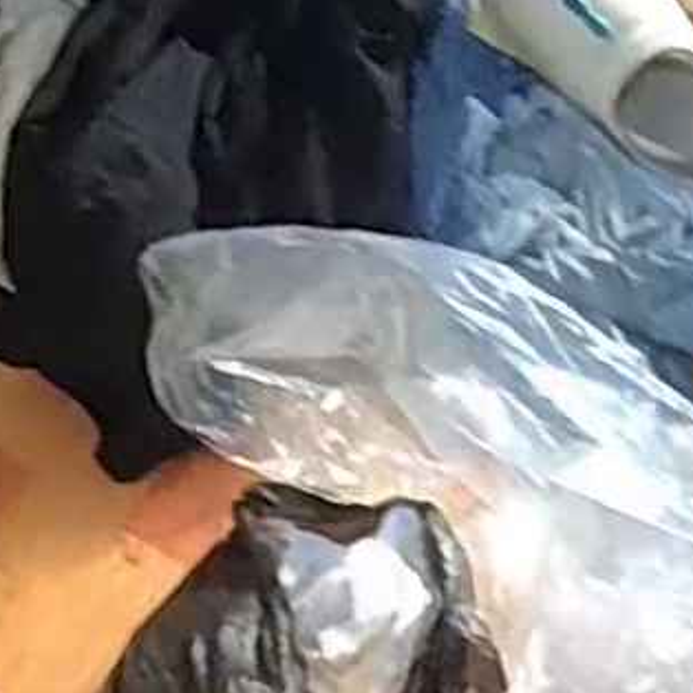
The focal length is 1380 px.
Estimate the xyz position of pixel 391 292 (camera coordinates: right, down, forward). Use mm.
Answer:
(27, -32, 824)

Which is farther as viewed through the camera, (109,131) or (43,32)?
(43,32)

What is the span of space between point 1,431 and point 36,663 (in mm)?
192

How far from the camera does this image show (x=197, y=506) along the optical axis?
1.004 metres

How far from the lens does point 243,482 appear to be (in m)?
0.995

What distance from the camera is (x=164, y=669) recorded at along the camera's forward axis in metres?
0.845

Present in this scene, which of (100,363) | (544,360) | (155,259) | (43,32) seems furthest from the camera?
(43,32)

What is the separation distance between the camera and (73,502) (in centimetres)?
102.5

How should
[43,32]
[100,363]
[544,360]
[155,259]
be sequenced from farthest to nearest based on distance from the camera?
[43,32] → [100,363] → [155,259] → [544,360]

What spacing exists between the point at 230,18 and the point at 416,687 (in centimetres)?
50.9

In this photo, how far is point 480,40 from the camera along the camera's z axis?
3.585 feet

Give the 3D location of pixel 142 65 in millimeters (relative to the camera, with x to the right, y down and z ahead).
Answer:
(-150, -206, 1006)

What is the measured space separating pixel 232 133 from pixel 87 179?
0.409ft

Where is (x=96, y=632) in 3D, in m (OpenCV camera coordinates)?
(-0.168, 0.192, 0.959)

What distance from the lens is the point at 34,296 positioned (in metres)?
1.010

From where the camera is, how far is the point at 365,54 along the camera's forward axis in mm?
1011

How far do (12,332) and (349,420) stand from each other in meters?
0.271

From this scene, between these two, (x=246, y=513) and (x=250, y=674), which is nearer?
(x=250, y=674)

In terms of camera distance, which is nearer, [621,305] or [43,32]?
[621,305]

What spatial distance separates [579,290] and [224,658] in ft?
1.287

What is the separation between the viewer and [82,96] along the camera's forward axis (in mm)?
982

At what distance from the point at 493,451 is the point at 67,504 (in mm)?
319

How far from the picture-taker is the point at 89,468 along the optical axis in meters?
1.037
